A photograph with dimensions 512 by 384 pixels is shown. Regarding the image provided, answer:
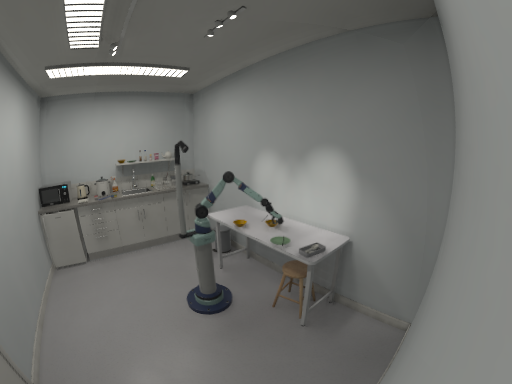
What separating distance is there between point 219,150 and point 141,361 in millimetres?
2892

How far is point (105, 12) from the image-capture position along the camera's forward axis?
2.981 ft

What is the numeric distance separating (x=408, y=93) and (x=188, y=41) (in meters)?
1.968

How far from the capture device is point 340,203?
1.842 m

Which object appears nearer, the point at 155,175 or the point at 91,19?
the point at 91,19

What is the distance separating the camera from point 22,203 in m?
1.444

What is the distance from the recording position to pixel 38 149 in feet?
6.903

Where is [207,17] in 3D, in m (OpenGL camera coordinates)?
(-0.381, 1.371, -1.303)

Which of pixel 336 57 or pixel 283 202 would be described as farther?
pixel 283 202

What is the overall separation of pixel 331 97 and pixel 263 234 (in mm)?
1374

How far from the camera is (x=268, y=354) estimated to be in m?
1.372

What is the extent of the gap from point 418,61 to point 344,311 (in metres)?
2.261

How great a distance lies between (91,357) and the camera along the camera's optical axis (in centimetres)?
104.5

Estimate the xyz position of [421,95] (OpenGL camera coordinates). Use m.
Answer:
(1.184, 0.690, -1.139)

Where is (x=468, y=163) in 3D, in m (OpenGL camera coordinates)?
(0.496, 0.067, -0.334)

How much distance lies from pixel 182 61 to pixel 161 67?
27.3cm

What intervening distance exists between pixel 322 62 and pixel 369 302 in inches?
89.75

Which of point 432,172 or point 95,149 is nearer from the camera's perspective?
point 432,172

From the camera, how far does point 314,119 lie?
1917mm

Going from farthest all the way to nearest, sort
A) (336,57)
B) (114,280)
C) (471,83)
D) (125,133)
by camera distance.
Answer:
(125,133) > (114,280) > (336,57) > (471,83)

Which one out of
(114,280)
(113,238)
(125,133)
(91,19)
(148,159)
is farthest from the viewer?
(148,159)

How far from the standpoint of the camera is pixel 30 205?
1.685 metres

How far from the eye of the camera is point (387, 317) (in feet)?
4.947
